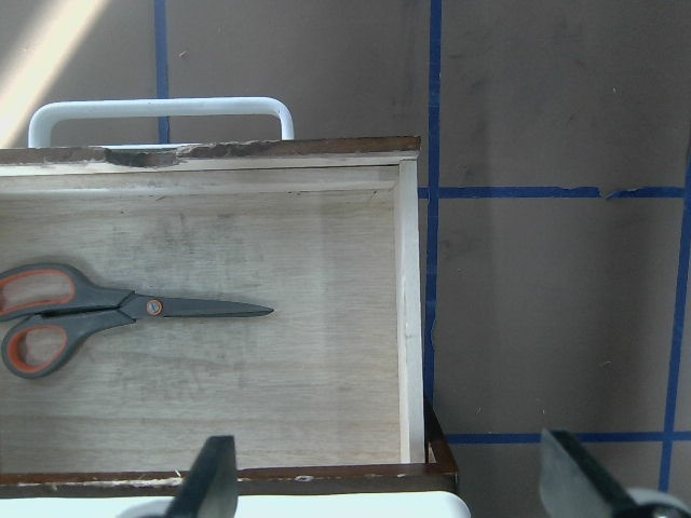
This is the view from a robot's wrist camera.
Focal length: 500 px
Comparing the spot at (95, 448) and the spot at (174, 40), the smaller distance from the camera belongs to the spot at (95, 448).
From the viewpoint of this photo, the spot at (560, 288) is 46.7 centimeters away.
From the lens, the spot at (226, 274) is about 34.8 centimeters away.
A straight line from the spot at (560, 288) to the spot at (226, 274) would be 30.7 centimeters long.
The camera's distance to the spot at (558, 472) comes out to 13.3 centimeters.
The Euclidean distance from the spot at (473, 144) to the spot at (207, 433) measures 32.4 centimeters.
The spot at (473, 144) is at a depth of 45.0 centimeters.
